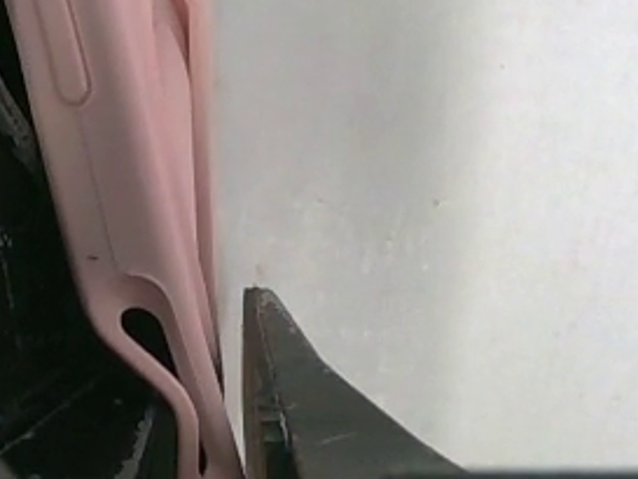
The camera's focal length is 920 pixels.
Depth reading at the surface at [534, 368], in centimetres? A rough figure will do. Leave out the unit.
18

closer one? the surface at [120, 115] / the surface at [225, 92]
surface at [120, 115]

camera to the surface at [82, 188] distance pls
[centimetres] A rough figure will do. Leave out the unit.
9

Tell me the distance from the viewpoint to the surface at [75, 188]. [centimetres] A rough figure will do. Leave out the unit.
9

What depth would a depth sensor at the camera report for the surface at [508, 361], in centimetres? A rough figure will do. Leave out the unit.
18

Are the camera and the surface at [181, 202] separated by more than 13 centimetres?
no

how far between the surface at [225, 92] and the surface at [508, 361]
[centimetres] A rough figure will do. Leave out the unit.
8

